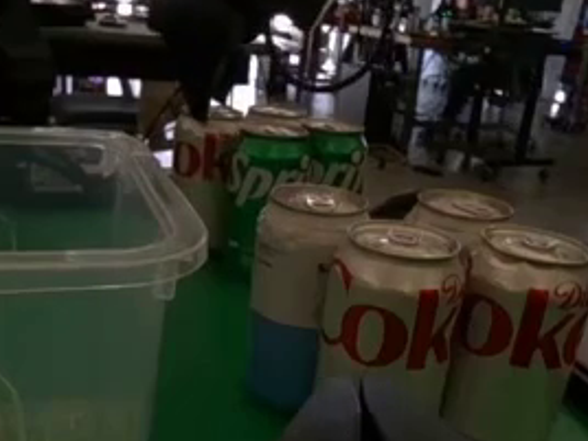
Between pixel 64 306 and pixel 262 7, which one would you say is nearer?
pixel 64 306

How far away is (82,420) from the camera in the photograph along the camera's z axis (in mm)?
231

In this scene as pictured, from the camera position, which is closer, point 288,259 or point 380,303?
point 380,303

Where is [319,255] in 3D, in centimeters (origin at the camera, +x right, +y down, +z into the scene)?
(1.2, 1.8, 36.5)

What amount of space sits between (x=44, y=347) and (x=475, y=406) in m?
0.219

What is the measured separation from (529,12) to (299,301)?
3.878 m

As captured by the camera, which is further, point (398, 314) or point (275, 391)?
point (275, 391)

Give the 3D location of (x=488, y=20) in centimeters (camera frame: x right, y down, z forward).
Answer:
(101.7, -104.2, 390.7)

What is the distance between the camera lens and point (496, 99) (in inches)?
171.37

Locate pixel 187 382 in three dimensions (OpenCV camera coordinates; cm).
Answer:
(-6.3, 9.7, 41.7)

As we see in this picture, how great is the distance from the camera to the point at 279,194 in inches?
15.25

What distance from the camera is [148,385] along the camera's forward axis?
0.775 feet

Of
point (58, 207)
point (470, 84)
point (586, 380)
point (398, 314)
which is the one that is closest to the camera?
point (398, 314)

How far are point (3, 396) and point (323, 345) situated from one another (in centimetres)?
16.9

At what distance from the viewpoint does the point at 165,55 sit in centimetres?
107.1

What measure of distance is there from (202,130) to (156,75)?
1.823 feet

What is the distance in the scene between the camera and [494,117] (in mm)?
4625

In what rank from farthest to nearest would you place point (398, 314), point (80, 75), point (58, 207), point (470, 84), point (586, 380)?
point (470, 84) → point (80, 75) → point (586, 380) → point (58, 207) → point (398, 314)

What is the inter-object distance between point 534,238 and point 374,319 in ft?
0.333

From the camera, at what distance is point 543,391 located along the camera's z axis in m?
0.342

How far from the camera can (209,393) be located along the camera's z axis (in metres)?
0.409

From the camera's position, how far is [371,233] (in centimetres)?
34.3

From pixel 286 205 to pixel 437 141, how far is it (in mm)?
4279
